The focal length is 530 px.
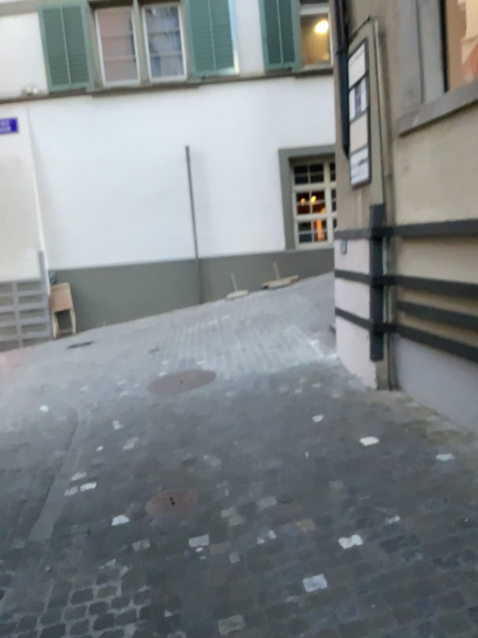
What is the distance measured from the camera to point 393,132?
371cm

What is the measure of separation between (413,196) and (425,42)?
3.12 ft

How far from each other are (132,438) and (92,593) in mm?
1621

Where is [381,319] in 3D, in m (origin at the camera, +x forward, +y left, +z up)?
(4.21, -1.13, -0.06)

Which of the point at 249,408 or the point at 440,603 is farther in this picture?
the point at 249,408

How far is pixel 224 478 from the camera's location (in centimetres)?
302

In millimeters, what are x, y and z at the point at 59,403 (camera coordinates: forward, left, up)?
(4766, 1588, -817)

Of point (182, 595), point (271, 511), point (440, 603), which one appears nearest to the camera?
point (440, 603)

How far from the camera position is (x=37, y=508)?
2977 mm

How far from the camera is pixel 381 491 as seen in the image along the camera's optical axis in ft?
8.63

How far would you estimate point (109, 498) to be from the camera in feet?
9.84

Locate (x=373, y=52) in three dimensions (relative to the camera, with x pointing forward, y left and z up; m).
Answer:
(3.81, -0.96, 1.85)

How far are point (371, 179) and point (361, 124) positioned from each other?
1.33ft

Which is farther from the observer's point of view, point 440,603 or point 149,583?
point 149,583

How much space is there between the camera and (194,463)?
10.7 ft

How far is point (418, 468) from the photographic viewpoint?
278 cm

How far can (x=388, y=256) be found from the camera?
4.09 metres

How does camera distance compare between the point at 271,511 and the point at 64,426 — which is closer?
the point at 271,511

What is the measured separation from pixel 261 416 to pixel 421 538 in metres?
1.73

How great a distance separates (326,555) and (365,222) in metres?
2.67

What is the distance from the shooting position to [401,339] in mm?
3959

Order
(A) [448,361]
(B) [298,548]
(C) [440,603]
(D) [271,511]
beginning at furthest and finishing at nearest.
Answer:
(A) [448,361]
(D) [271,511]
(B) [298,548]
(C) [440,603]

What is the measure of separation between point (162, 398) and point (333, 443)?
1.86m
